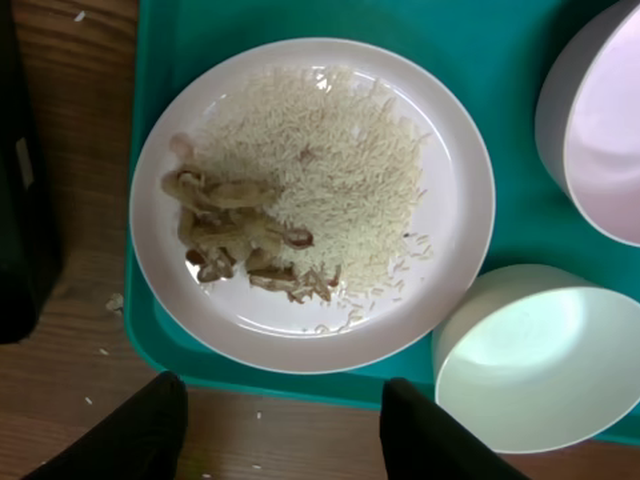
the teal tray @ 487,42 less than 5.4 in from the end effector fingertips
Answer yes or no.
No.
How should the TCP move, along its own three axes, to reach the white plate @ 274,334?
0.3 in to the left, then 3.8 in down, then 5.7 in forward.
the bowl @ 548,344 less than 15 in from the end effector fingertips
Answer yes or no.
Yes.
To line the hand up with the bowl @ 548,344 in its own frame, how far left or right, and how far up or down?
6.7 in to the right, then 4.3 in down.
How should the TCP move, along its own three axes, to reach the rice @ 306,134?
0.4 in to the right, then 1.1 in up, then 5.6 in forward.
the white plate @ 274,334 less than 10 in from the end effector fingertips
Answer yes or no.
Yes.
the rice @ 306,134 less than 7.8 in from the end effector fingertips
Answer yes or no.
Yes.
